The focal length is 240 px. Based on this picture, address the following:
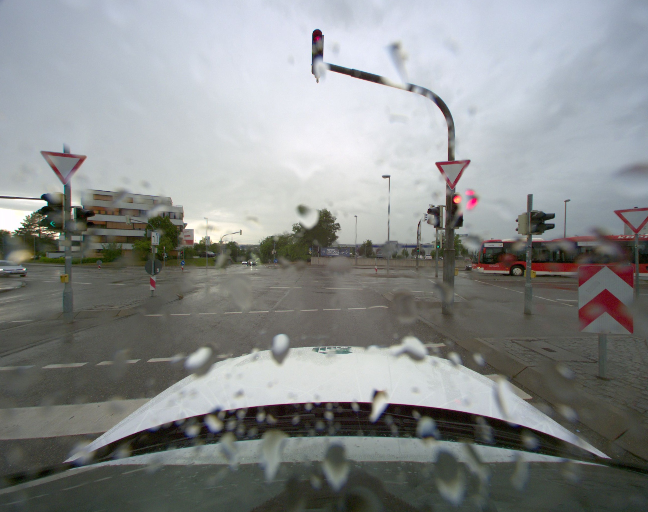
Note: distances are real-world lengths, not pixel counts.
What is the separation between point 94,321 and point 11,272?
2620cm

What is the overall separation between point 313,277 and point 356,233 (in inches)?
882

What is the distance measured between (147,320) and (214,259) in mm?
59456

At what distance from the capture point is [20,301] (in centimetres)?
954

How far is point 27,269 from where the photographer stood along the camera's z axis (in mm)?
22196

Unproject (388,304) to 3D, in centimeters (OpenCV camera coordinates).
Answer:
(183, 152, 744)

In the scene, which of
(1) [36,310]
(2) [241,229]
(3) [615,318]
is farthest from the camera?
(2) [241,229]

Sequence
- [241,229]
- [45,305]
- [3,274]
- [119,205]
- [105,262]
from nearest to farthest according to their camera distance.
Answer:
[45,305]
[3,274]
[241,229]
[105,262]
[119,205]

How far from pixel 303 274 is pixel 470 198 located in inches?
644

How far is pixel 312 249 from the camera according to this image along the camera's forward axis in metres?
47.4

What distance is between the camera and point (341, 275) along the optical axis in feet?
65.2

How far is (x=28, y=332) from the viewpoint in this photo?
5.04 metres

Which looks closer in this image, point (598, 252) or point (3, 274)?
point (598, 252)

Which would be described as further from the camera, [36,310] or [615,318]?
[36,310]

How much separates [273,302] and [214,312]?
1.99 metres

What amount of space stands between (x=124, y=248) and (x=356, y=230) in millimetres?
55071

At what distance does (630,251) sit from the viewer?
1711 cm

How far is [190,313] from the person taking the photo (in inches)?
266

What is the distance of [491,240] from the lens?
19.7m

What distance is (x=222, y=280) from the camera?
1773 cm

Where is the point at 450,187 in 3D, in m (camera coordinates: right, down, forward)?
(3.03, -1.64, 6.01)

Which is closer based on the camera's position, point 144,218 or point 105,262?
point 105,262

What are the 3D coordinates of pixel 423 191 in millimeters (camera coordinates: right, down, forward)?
(2575, -1699, 6585)
